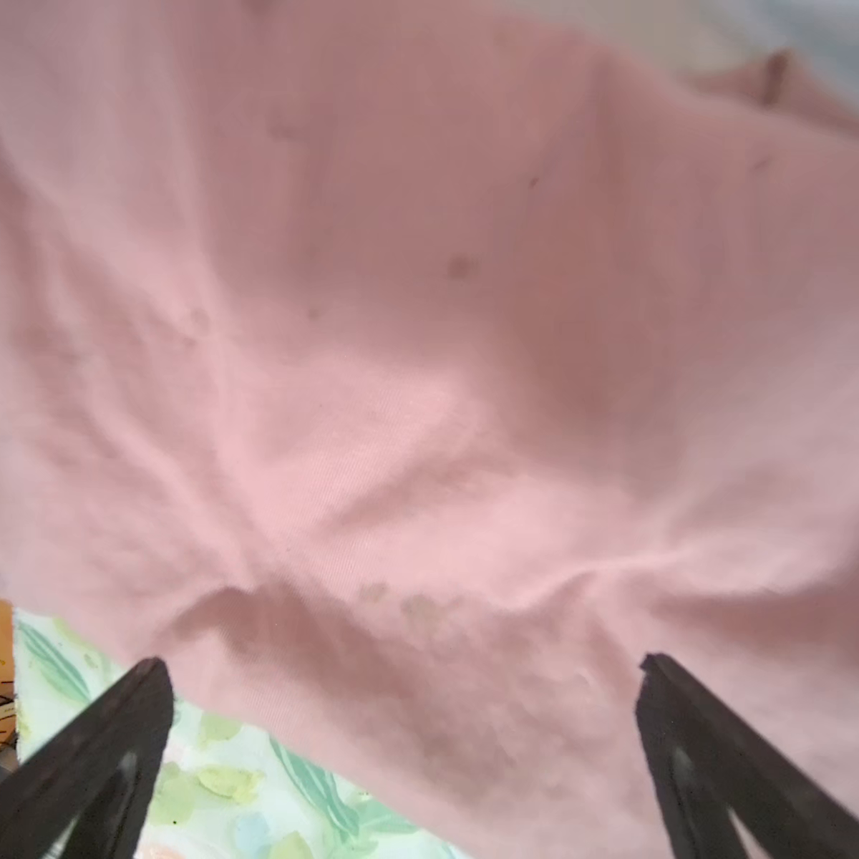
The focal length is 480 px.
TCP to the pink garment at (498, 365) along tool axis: 36 mm
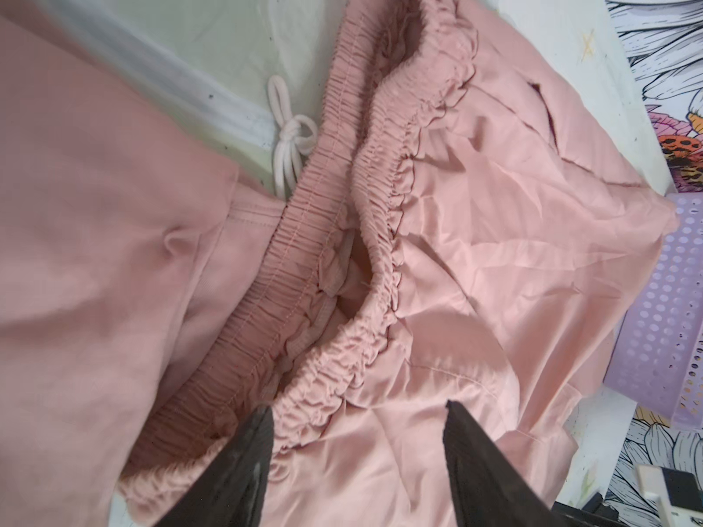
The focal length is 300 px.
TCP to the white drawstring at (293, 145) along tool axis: 115 mm
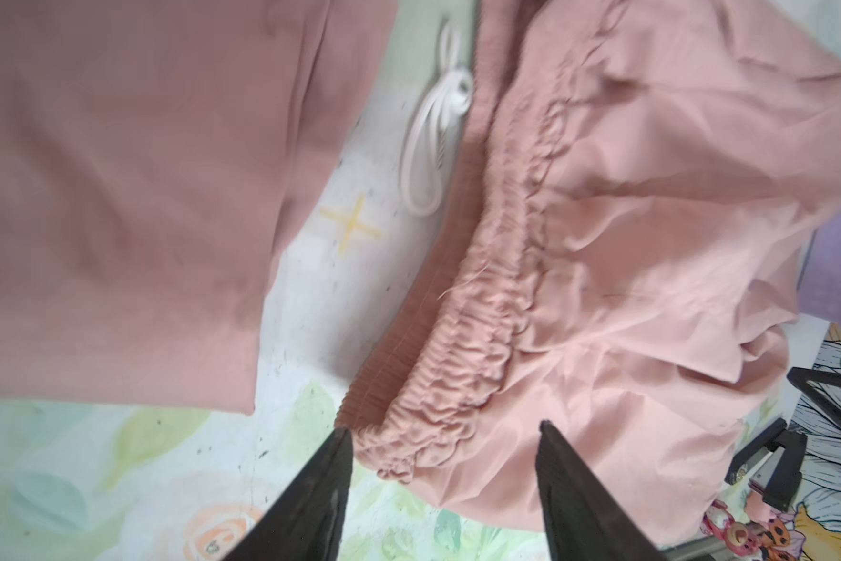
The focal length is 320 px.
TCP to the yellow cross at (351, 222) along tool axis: 100 mm
